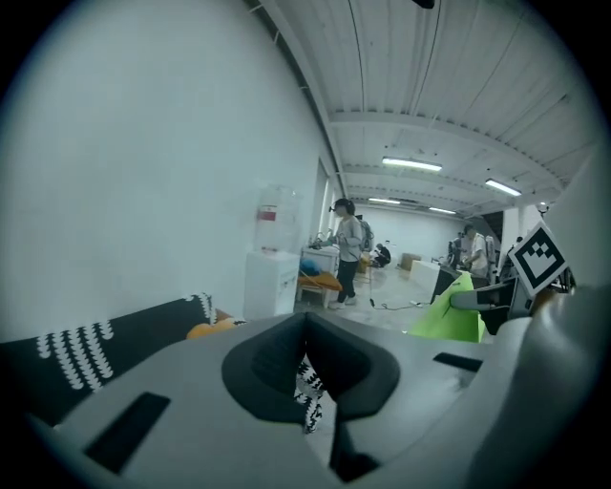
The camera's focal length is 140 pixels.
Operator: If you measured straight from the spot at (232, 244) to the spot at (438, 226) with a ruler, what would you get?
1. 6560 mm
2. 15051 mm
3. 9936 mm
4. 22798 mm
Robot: 1
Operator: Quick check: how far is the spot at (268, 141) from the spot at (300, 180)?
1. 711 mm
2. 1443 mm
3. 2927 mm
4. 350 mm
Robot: 1
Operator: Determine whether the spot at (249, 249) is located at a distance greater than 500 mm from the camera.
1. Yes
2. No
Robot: 1
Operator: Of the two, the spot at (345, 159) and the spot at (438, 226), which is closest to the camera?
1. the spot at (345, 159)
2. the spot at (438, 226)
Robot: 1
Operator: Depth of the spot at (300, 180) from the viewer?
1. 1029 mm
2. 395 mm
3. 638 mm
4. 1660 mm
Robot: 4
